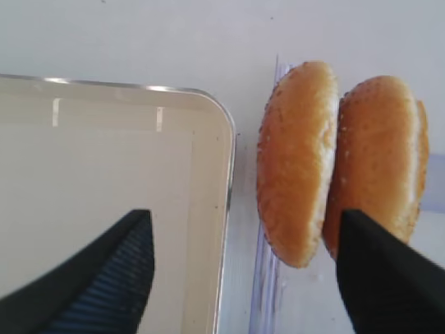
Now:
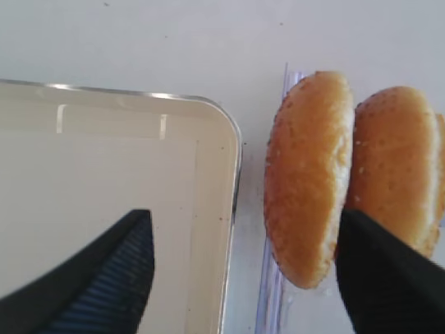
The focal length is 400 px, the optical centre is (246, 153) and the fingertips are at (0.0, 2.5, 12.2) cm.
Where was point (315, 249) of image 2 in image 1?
[304, 227]
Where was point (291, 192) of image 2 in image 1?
[281, 174]
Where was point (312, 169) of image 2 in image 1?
[300, 151]
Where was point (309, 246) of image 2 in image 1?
[299, 224]
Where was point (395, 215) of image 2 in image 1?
[378, 194]
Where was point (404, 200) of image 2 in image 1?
[386, 180]
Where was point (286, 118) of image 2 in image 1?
[275, 106]
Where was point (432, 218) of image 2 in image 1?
[412, 197]
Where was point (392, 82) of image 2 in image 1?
[378, 72]
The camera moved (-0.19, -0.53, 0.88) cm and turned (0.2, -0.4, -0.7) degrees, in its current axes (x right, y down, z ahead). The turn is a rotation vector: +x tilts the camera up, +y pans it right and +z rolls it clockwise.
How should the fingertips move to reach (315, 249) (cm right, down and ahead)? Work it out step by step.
In image 1: (304, 227)
Lens distortion: small
Corrected for the turn = (304, 227) rotated by (-0.2, 0.4, 0.7) degrees = (306, 229)
Parallax in y = 229 - 249 = -20 px
Pixels from centre = 229 - 153 = 76 px
Depth = (focal length × move down - pixels from centre × move ahead) / parallax = (400 × (-0.53) - 76 × 0.88) / (-20) = (-212 - 66.88) / (-20) = -278.88 / (-20) = 13.9 cm
Right of the camera = (x - centre x) × depth / focal length = (315 - 246) × 13.9 / 400 = 2.4 cm
Down from the camera = (y - centre y) × depth / focal length = (249 - 153) × 13.9 / 400 = 3.3 cm
From the fingertips = (right, down, depth) - fingertips = (2.4, 3.3, 13.9) - (0.0, 2.5, 12.2) = (2.4, 0.8, 1.7) cm
Would the fingertips close on that exact spot? maybe
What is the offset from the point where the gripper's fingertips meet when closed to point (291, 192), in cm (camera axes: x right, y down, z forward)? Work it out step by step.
In image 1: (281, 174)
Lens distortion: small
Corrected for the turn = (281, 174) rotated by (-0.2, 0.4, 0.7) degrees = (284, 176)
Parallax in y = 176 - 192 = -16 px
Pixels from centre = 176 - 153 = 23 px
Depth = (focal length × move down - pixels from centre × move ahead) / parallax = (400 × (-0.53) - 23 × 0.88) / (-16) = (-212 - 20.24) / (-16) = -232.24 / (-16) = 14.5 cm
Right of the camera = (x - centre x) × depth / focal length = (291 - 246) × 14.5 / 400 = 1.6 cm
Down from the camera = (y - centre y) × depth / focal length = (192 - 153) × 14.5 / 400 = 1.4 cm
From the fingertips = (right, down, depth) - fingertips = (1.6, 1.4, 14.5) - (0.0, 2.5, 12.2) = (1.6, -1.1, 2.3) cm
Would the fingertips close on that exact spot? no
